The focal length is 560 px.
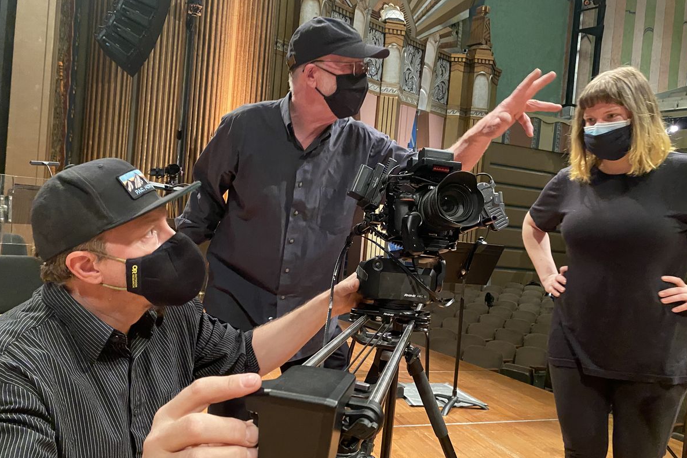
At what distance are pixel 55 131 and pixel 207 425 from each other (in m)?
5.90

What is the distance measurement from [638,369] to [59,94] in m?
5.76

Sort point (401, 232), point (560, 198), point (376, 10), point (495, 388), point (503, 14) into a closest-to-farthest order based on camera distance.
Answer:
point (401, 232), point (560, 198), point (495, 388), point (376, 10), point (503, 14)

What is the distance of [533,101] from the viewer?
1.64m

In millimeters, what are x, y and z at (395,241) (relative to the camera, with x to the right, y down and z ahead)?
(114, 26, 1222)

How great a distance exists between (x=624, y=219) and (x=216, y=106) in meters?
5.72

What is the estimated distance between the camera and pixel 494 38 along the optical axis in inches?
450

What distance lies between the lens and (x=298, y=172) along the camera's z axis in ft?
5.37

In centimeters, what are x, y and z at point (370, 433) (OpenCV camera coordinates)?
(2, 18, 50)

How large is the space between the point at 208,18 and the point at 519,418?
537 centimetres

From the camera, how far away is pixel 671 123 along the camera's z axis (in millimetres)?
10269

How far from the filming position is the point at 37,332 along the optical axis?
36.0 inches

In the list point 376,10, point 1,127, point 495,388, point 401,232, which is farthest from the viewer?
point 376,10

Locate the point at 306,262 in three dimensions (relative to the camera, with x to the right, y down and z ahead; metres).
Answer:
(-0.11, 0.10, 1.62)

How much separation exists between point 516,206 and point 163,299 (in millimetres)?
11186

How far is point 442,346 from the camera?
551 centimetres

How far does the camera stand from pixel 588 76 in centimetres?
1194

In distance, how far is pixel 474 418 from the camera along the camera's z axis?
349 centimetres

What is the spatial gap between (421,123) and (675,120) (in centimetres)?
475

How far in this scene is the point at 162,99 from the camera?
252 inches

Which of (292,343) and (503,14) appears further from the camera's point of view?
(503,14)

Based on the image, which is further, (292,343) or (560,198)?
(560,198)

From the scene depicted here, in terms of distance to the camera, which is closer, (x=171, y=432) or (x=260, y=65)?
(x=171, y=432)
